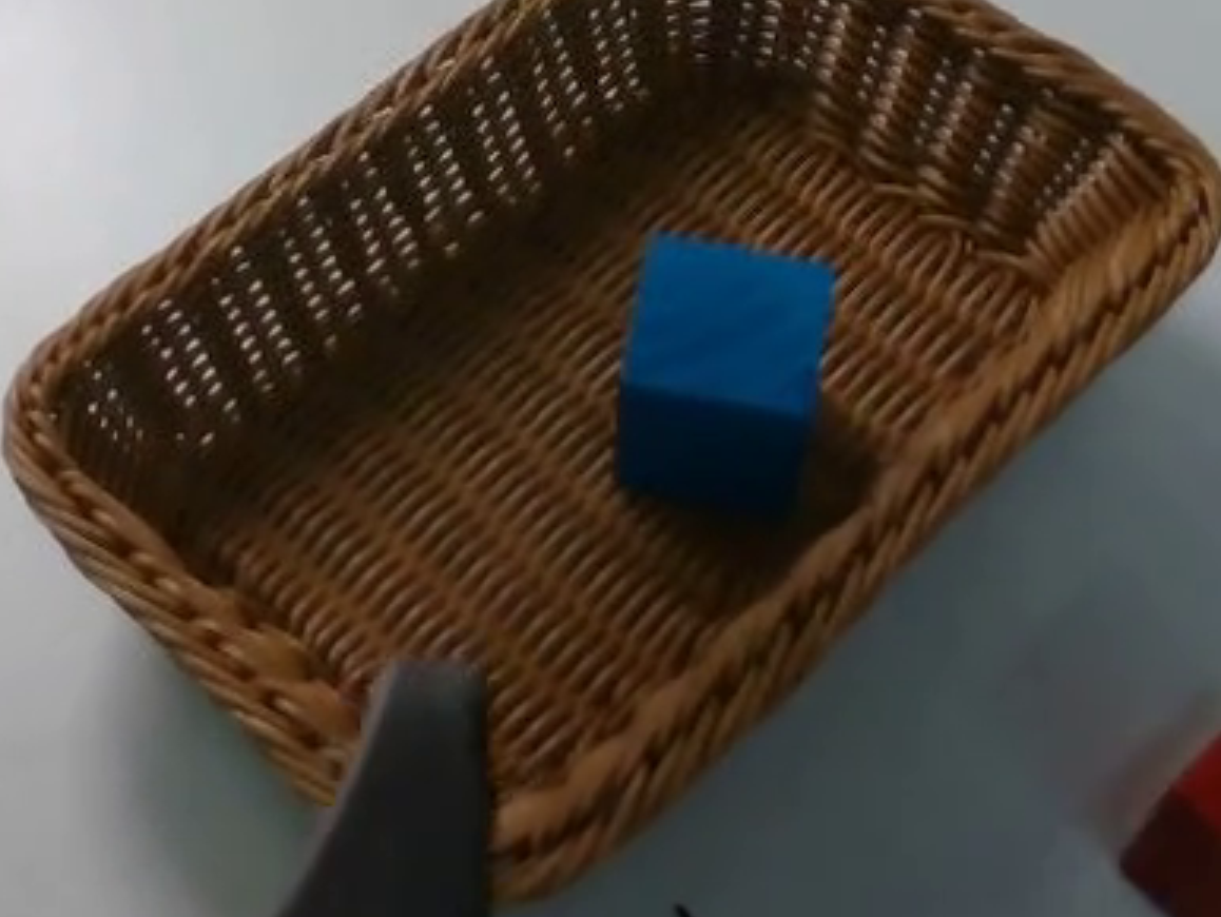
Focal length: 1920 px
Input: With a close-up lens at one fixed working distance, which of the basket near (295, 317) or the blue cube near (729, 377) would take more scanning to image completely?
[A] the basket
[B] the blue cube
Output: A
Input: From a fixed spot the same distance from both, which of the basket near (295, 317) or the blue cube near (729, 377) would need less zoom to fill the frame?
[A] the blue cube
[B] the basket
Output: B
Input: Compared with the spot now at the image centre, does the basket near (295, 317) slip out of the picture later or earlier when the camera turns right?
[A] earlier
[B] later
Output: A
